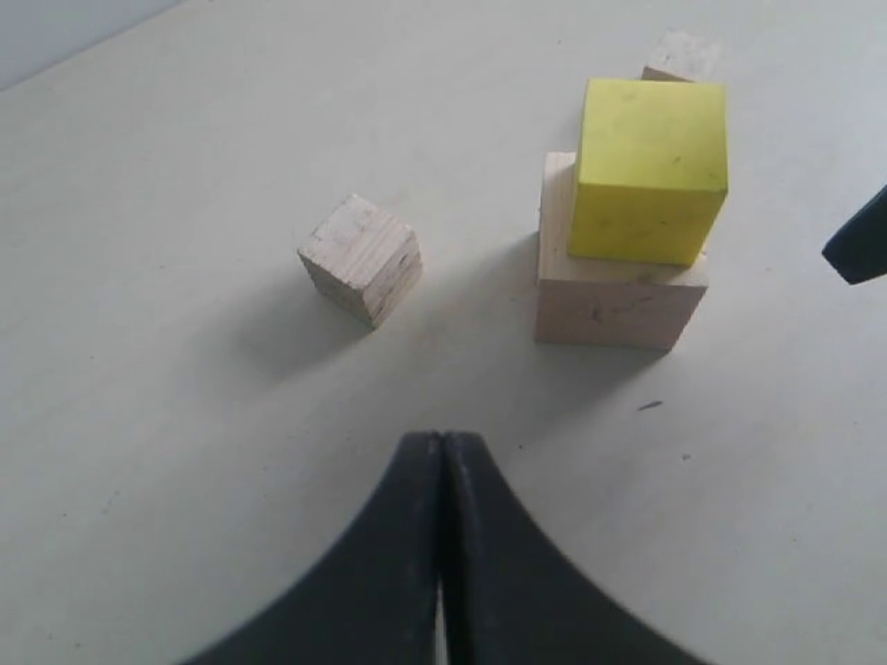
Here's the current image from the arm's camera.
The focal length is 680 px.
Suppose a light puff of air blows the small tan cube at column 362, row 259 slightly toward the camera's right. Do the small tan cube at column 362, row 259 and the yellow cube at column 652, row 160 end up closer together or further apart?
closer together

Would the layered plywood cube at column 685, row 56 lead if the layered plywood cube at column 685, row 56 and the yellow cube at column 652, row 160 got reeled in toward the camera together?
no

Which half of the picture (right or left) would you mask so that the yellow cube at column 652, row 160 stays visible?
left

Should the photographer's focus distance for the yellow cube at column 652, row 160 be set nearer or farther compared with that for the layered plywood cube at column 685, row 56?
nearer

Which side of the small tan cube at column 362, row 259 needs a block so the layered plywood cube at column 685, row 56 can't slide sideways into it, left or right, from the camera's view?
right

